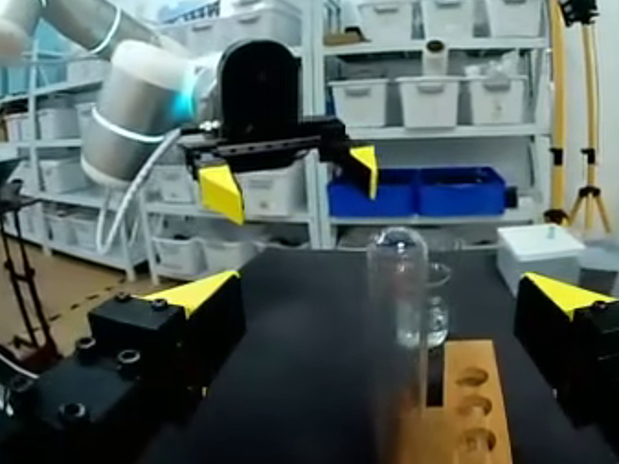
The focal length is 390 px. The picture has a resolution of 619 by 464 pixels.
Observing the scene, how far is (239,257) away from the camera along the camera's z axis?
2207mm

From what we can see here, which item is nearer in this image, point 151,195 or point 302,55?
point 302,55

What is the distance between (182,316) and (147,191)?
2626mm

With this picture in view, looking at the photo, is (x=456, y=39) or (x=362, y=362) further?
(x=456, y=39)

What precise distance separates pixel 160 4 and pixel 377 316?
3213 mm

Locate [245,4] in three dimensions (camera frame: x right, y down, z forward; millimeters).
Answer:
(-392, -1183, 1804)

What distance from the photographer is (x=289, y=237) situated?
230.4 centimetres

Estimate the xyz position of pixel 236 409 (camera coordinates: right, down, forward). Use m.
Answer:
(-0.073, 0.169, 0.333)

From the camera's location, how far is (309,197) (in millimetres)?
1957

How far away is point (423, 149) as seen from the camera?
2226 millimetres

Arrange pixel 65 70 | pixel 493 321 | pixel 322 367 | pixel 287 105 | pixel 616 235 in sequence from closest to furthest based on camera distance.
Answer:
1. pixel 287 105
2. pixel 322 367
3. pixel 493 321
4. pixel 616 235
5. pixel 65 70

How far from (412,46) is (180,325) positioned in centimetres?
181.9

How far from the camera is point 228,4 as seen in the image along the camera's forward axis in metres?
2.35

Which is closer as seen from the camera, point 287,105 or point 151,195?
point 287,105

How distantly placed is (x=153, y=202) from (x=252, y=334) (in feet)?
6.92

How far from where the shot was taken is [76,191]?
274.3 centimetres

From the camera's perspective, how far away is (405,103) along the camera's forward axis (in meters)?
1.64

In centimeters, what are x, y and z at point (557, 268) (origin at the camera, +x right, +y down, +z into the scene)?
(32.5, 6.6, 44.5)

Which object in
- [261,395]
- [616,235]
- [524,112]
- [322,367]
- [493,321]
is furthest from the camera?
[616,235]

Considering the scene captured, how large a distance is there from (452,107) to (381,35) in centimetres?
53.3

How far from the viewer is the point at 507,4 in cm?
139.0

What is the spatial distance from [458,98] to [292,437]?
1.70m

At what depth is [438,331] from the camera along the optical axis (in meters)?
0.40
